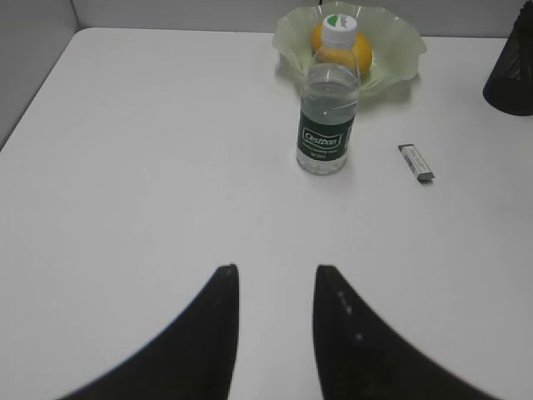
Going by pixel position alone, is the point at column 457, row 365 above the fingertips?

no

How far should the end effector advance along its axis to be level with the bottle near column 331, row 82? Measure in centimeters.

30

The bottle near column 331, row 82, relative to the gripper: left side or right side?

right

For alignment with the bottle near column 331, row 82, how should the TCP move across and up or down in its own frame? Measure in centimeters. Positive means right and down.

(6, -3)

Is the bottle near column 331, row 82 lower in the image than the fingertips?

no

